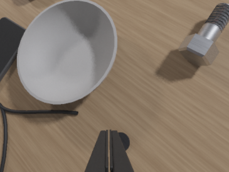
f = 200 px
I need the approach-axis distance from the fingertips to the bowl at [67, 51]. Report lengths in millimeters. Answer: 142 mm
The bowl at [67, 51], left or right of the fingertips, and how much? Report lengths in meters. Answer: 0.055 m left
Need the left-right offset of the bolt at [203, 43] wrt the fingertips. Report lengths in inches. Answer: 3.6 in right
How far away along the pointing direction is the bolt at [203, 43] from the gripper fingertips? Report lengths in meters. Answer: 0.065 m
